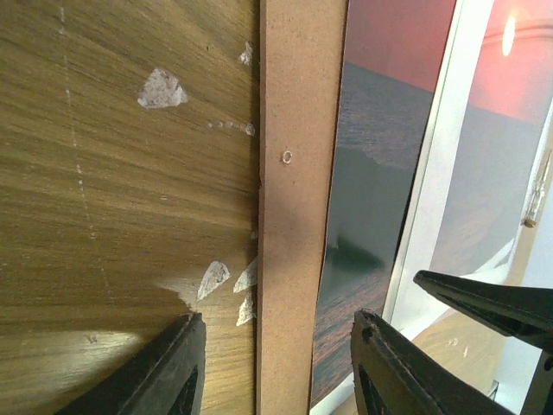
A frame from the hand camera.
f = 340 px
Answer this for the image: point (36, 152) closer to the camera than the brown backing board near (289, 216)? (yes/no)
yes
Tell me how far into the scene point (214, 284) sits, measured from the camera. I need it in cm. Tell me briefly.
Along the camera's viewing axis, point (214, 284) is 9.8 centimetres out.
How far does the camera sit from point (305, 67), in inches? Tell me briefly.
The z-distance from the camera to point (305, 67) is 4.0 inches.
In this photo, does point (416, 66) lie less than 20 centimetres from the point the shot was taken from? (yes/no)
yes
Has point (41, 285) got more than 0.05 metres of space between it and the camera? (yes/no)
yes
